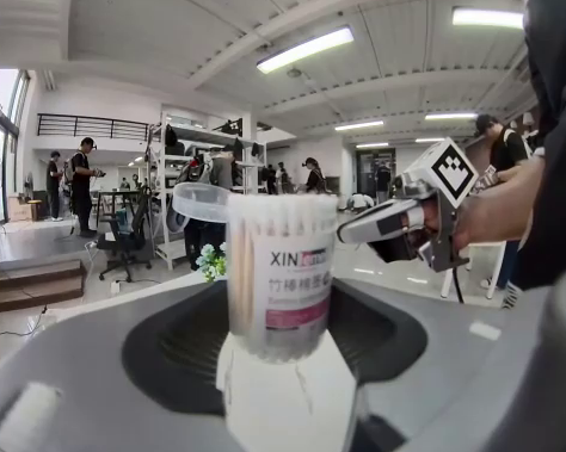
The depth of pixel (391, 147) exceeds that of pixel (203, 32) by 3.85 m.
